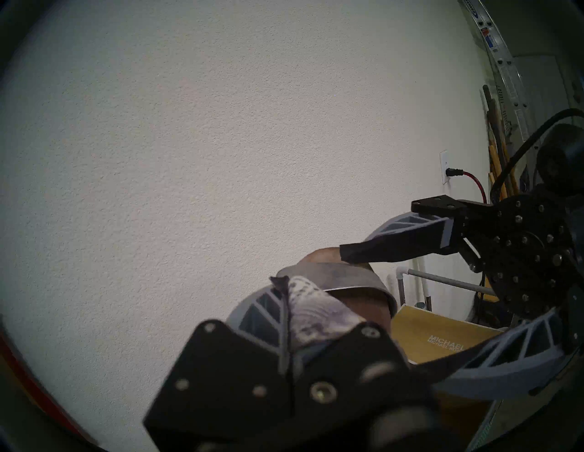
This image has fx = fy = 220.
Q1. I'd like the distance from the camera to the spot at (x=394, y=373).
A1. 0.055 meters.

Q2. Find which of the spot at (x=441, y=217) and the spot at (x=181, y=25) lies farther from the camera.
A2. The spot at (x=181, y=25).

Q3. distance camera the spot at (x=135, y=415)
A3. 0.258 meters.

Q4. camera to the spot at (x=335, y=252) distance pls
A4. 0.171 meters.

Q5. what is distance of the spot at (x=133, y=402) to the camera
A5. 0.258 meters.

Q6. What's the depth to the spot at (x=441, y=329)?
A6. 0.417 meters.

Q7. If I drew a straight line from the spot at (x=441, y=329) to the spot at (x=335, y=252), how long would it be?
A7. 0.421 meters.

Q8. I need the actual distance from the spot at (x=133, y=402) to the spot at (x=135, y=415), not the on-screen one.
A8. 0.029 meters.

